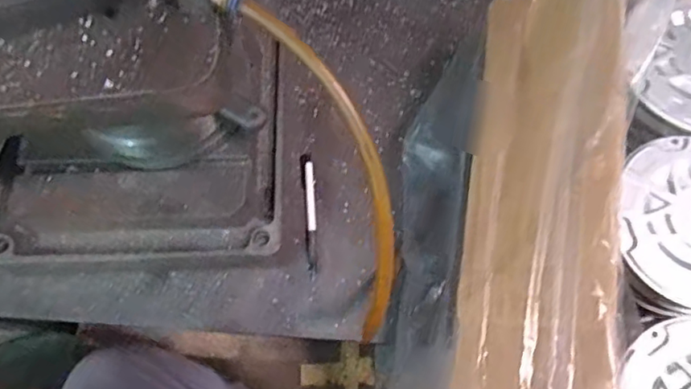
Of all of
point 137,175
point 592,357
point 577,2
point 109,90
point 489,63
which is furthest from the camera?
point 137,175

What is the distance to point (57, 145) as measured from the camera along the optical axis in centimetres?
55.5

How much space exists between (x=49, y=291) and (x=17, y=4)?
383mm

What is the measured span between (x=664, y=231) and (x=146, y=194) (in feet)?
1.54

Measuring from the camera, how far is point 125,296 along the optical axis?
606 mm

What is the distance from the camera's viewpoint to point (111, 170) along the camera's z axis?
56.5 centimetres

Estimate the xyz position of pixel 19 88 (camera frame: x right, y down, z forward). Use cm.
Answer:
(-18.8, -6.1, 33.0)

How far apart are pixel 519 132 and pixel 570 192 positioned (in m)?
0.08

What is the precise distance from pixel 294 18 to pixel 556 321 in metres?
0.49

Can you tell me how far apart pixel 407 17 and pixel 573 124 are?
13.43 inches

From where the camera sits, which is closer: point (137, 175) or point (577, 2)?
point (577, 2)

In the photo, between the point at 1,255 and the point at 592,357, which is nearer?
the point at 592,357

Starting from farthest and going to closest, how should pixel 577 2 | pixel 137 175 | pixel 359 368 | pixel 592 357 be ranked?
1. pixel 359 368
2. pixel 137 175
3. pixel 577 2
4. pixel 592 357

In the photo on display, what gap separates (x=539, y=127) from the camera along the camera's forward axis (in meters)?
0.45

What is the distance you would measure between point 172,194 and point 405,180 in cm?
23.9

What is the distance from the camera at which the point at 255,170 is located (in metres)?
0.59

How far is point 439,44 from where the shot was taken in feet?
2.25

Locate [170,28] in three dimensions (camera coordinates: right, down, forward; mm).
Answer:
(-102, -98, 333)

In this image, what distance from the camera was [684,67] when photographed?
1.461 ft

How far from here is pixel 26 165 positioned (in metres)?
0.58

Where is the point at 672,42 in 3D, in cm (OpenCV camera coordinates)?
(27.4, -12.7, 45.6)

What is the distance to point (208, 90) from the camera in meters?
0.34

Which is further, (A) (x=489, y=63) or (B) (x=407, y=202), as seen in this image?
(B) (x=407, y=202)
